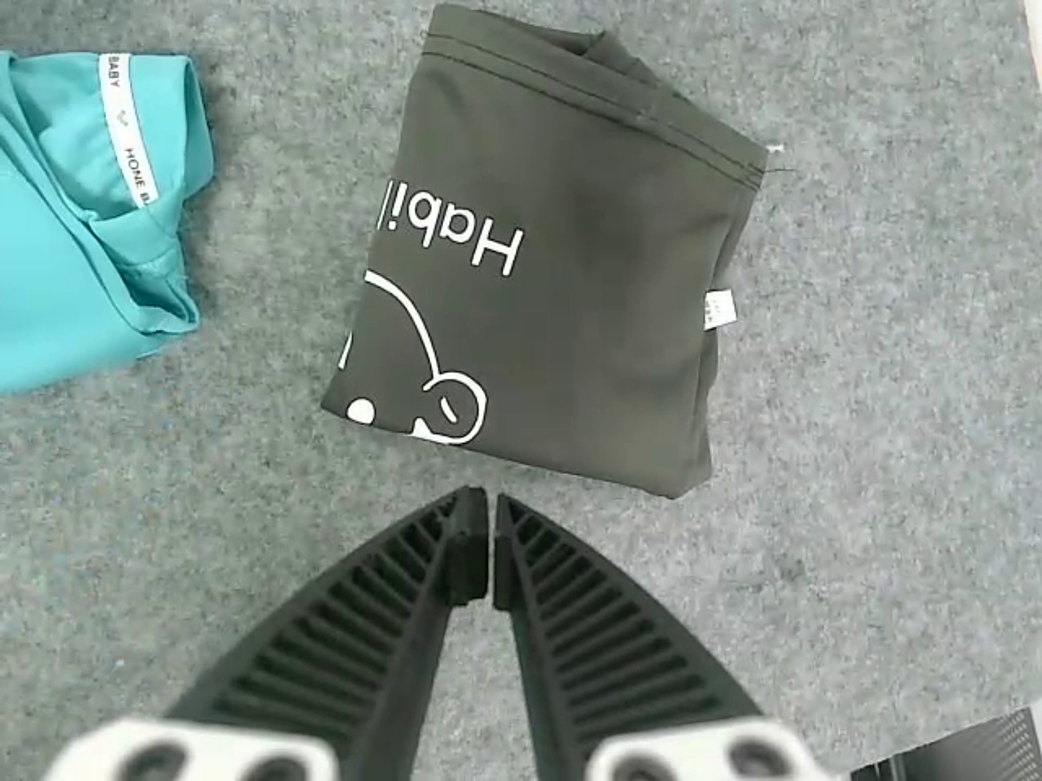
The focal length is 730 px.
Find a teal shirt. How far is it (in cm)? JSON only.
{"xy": [106, 150], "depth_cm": 25.4}
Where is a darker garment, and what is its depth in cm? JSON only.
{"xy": [565, 207], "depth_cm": 29.6}
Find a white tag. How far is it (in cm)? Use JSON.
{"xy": [114, 65], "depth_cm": 25.5}
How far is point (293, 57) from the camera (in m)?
0.29
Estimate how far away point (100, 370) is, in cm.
26.7
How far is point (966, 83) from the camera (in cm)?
37.4
